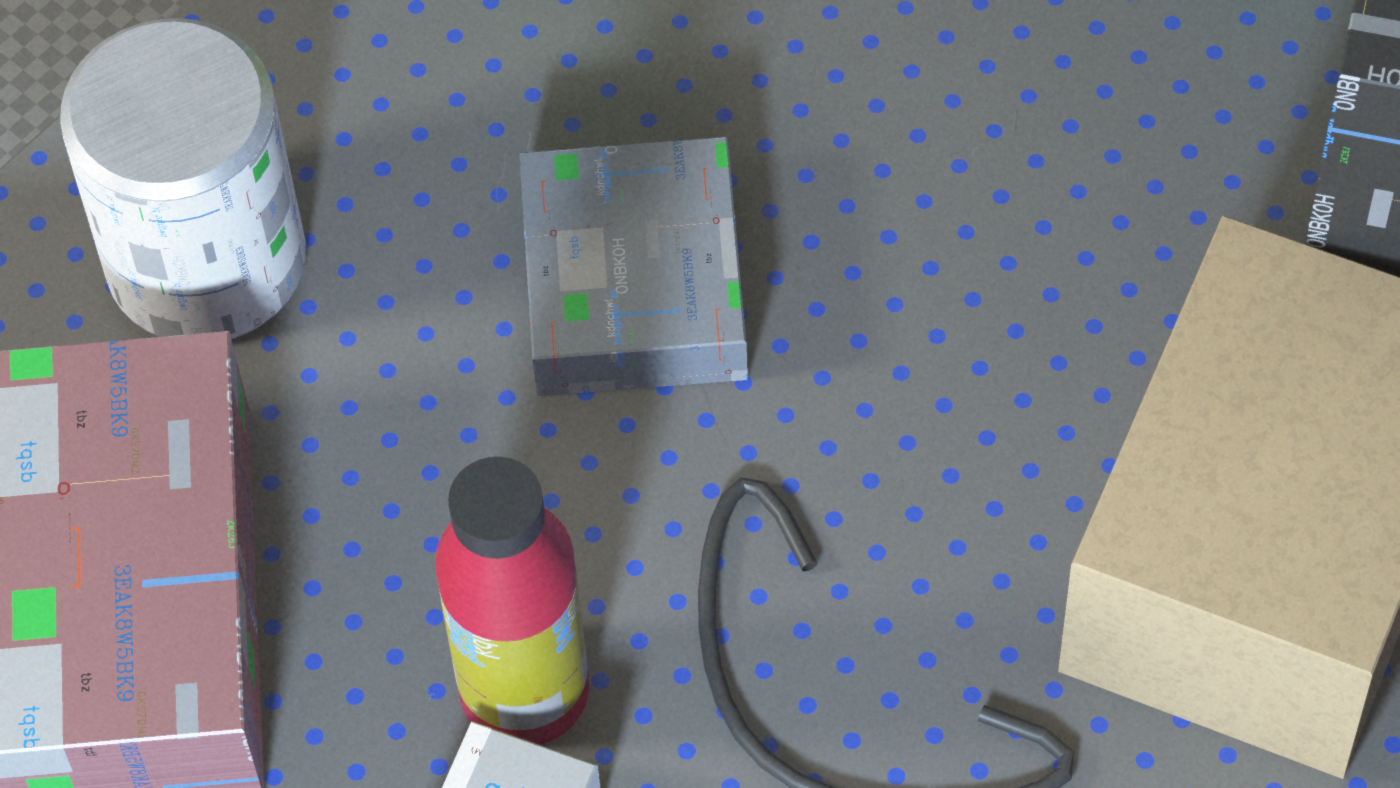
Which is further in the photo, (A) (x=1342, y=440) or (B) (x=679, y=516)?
(B) (x=679, y=516)

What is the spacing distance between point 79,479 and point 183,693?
0.296 ft

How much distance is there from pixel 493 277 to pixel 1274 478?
1.021 feet

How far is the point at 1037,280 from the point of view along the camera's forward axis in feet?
4.999

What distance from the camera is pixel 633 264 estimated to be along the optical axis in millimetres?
1498

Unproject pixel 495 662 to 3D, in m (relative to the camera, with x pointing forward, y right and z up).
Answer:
(1.380, -0.068, -0.089)

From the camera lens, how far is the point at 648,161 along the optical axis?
4.980ft

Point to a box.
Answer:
(632, 266)

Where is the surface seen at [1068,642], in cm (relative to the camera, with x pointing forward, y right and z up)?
(142.5, 12.6, -8.5)

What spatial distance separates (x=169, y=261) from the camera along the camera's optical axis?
1463 millimetres

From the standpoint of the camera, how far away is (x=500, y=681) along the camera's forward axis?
1393mm

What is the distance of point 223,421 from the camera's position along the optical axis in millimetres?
1437

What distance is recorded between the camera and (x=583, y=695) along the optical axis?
1439mm

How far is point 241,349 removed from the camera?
1.518 m

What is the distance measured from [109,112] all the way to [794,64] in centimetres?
27.5

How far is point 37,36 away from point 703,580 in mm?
1050
